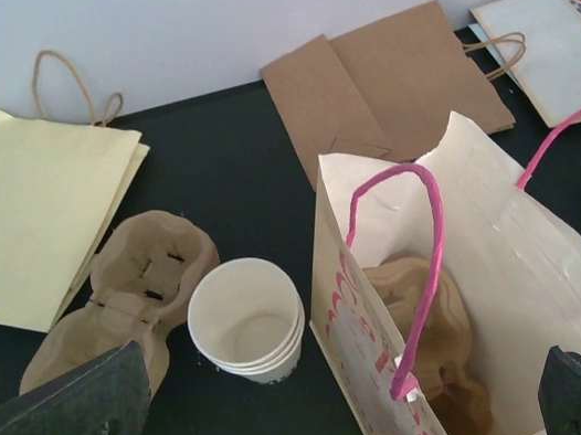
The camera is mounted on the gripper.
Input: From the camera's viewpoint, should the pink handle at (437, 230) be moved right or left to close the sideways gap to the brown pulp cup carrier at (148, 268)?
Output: left
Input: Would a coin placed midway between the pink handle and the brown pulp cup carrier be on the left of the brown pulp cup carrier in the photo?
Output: no
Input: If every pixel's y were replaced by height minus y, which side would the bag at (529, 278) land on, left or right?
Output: right
